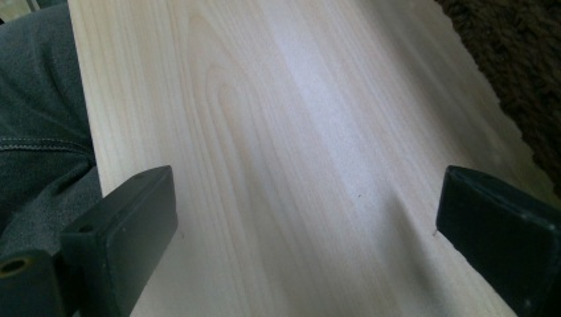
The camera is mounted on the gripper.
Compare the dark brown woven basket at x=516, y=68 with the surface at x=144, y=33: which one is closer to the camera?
The dark brown woven basket at x=516, y=68.
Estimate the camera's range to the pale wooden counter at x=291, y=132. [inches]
5.4 inches.
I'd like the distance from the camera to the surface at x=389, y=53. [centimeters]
14.3 centimeters.
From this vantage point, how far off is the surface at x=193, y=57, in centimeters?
15.5 centimeters.
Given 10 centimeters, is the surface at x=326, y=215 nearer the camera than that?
No.
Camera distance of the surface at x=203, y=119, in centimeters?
14.4 centimeters.
